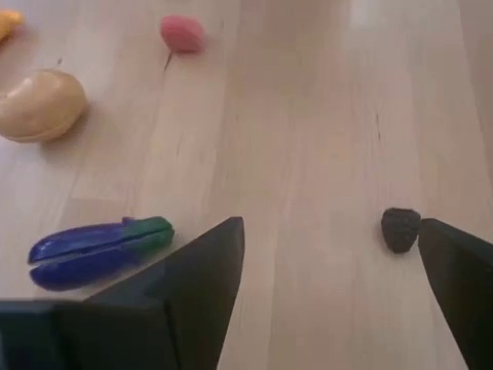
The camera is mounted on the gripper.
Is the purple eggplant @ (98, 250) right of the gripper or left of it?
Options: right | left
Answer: left
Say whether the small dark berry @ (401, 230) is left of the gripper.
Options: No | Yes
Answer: No
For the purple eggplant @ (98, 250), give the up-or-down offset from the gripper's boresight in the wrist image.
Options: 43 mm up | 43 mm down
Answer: 43 mm down
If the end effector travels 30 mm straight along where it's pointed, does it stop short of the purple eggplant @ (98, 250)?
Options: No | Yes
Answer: Yes
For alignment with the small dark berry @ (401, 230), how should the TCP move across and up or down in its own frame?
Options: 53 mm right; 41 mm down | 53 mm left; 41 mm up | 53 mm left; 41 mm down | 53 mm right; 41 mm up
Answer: 53 mm right; 41 mm down
